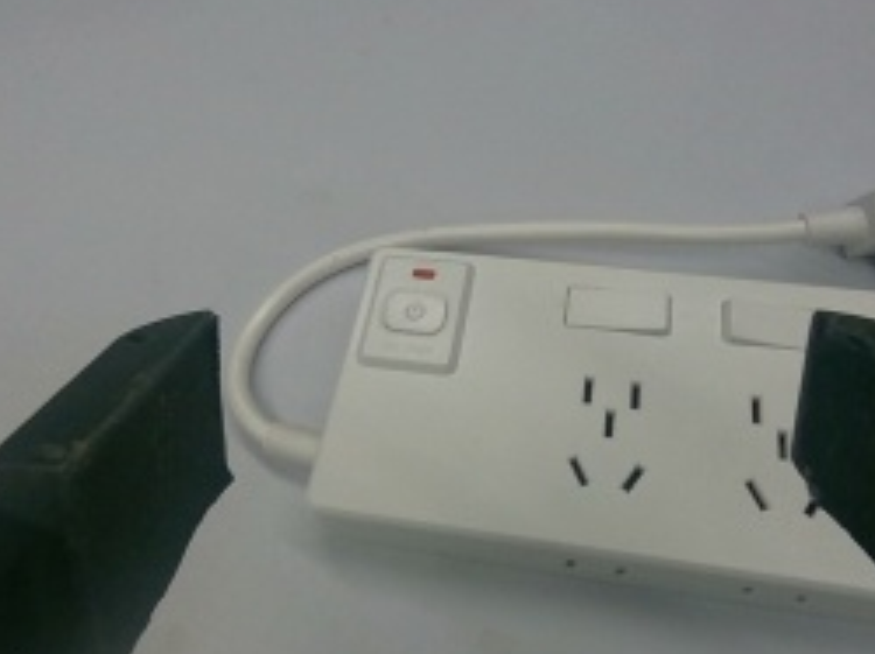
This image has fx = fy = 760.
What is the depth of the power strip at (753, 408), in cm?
20.8
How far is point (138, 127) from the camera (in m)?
0.31
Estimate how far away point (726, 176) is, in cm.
27.0
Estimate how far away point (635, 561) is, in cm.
18.3
